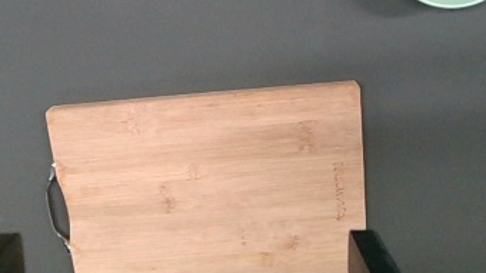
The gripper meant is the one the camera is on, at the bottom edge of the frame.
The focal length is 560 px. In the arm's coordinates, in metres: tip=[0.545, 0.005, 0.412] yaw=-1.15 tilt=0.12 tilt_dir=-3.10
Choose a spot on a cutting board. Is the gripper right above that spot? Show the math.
Cutting board: at (216, 193)
Spot straight below the gripper: (231, 37)
Offset right in the image ≈ -0.018 m
Offset up in the image ≈ -0.170 m
Image right, in the arm's axes = (cos(yaw), sin(yaw)) = (cos(-1.15), sin(-1.15)) = (0.408, -0.913)
Image up, in the arm's axes = (-sin(yaw), cos(yaw)) = (0.913, 0.408)
Move = offset right × image right + offset up × image up = -0.018 × (0.408, -0.913) + (-0.170) × (0.913, 0.408) = (-0.163, -0.053) m
New position = tip + move = (0.545, 0.005) + (-0.163, -0.053) = (0.382, -0.048) m
Distance to move = √((-0.163)² + (-0.053)²) = 0.171 m
Lined up (within 0.02 m)? 0.171 ≥ 0.02, so no
